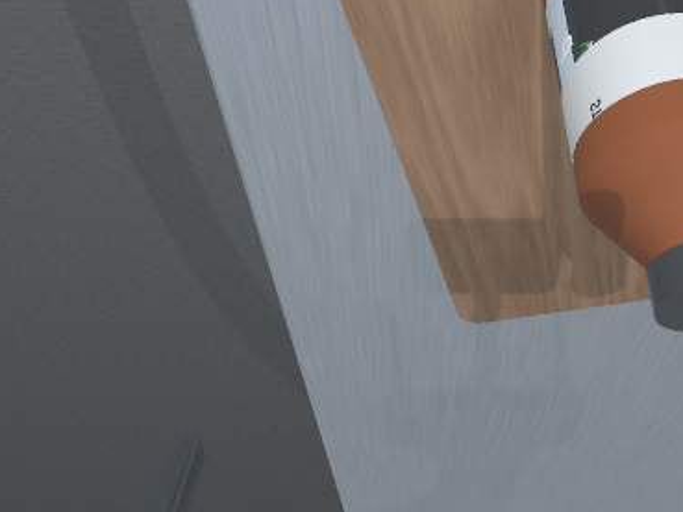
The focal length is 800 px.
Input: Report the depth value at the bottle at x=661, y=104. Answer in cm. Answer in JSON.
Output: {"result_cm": 21.6}
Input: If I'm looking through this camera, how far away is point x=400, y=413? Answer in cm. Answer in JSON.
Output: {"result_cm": 64.7}
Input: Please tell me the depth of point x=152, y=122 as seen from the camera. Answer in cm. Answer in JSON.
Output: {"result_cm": 157.0}
